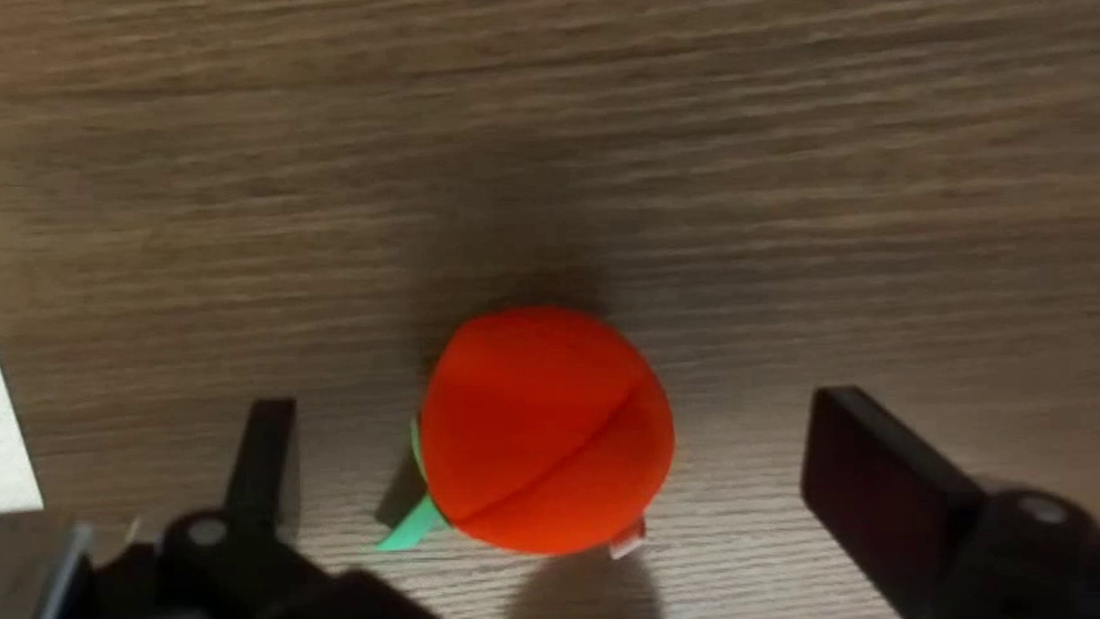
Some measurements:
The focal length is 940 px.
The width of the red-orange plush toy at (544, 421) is 1.9 in.
